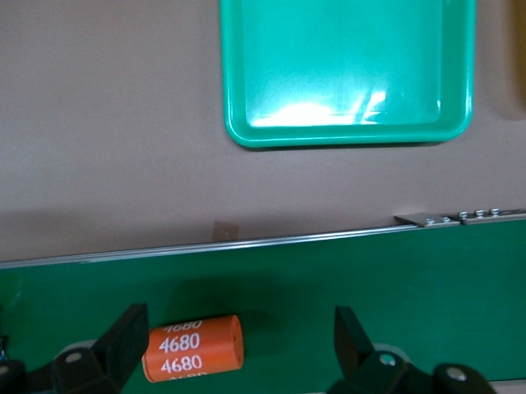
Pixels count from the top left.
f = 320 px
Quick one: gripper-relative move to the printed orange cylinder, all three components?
0.046m to the left, 0.068m down and 0.077m forward

